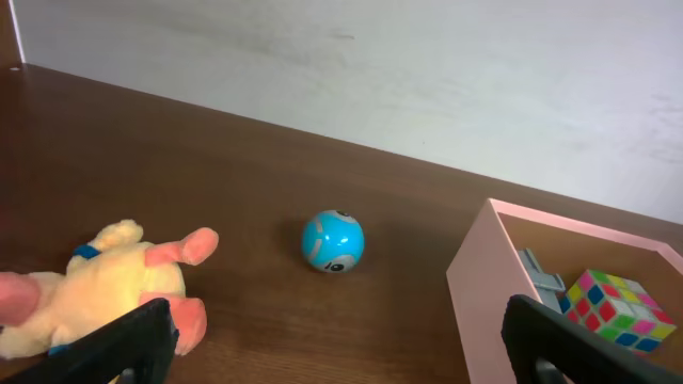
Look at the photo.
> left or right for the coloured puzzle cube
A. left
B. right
B
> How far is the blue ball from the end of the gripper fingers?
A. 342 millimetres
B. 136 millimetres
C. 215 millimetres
C
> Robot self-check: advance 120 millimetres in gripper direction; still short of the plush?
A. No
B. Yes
A
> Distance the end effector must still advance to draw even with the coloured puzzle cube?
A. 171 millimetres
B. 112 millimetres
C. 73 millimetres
A
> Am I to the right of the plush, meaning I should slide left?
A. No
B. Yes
B
